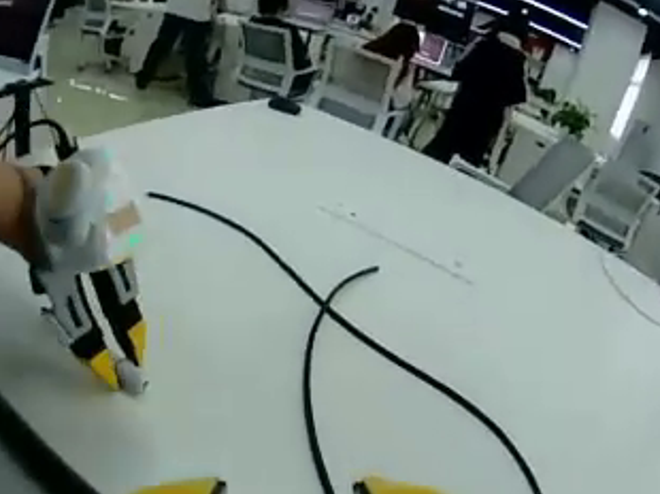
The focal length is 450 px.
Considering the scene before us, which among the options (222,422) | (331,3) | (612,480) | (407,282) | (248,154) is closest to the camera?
(222,422)

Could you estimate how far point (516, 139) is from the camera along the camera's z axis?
3.01 metres

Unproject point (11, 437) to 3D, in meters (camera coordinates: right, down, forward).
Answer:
(-0.252, 0.148, 0.267)

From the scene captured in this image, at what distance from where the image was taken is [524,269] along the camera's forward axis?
81.1cm

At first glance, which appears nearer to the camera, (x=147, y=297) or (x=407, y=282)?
(x=147, y=297)

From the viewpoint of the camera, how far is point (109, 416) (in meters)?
0.32

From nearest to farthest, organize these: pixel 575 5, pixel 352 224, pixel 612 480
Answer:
pixel 612 480
pixel 352 224
pixel 575 5

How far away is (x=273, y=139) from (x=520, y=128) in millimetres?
2561

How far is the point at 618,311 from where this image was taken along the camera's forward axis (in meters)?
0.80

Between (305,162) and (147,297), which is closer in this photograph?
(147,297)

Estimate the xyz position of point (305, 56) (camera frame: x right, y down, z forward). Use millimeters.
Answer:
(-152, -1342, 2953)

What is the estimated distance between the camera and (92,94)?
137.49 inches

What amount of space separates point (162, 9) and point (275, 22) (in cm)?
173.4

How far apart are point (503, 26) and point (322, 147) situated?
198.5 centimetres

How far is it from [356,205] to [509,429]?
0.49m

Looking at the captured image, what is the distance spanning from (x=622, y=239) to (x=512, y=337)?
2.70m

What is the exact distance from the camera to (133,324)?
13.52 inches

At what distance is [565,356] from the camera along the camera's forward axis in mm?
594

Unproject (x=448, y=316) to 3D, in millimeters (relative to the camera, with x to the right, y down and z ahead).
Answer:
(162, 92, 594)

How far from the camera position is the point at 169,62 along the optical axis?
13.499ft

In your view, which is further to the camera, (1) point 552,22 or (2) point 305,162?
(1) point 552,22

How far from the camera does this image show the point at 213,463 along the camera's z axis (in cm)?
31.6

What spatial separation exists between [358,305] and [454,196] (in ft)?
1.90
